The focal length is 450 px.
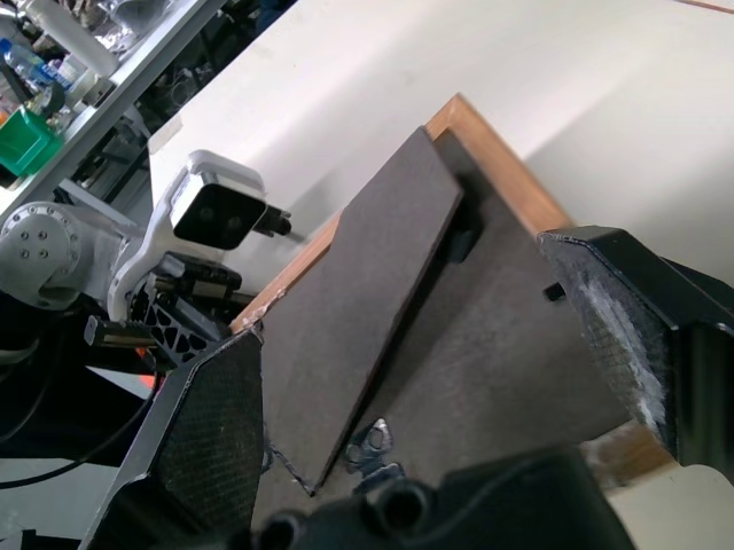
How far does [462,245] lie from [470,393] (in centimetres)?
5.1

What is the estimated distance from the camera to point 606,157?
8.79 inches

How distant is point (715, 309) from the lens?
61 millimetres

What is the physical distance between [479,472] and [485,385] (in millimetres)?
90

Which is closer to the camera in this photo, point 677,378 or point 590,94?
point 677,378

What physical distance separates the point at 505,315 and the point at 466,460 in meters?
0.044

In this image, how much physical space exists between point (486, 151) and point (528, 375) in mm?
83

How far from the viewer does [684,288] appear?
0.216ft

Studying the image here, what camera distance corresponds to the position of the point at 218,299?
0.884 feet

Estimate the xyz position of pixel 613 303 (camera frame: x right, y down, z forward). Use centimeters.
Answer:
(4.1, 0.5, 7.4)

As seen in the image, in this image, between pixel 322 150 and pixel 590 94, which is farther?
pixel 322 150

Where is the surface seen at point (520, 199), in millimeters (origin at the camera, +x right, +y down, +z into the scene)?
(52, -24, 146)

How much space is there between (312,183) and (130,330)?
0.556ft

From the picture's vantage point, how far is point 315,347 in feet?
0.615

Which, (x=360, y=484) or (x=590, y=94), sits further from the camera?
(x=590, y=94)

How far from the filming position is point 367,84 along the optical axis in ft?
1.319

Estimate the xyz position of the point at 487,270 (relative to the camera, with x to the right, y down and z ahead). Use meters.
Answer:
(0.042, -0.001, 0.149)

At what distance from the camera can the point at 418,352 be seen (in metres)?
0.163

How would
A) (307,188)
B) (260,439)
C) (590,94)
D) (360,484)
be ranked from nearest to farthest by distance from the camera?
1. (260,439)
2. (360,484)
3. (590,94)
4. (307,188)

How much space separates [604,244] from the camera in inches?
3.03

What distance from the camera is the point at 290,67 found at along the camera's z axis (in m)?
0.508

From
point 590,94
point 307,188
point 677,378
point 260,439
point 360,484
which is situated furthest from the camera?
point 307,188
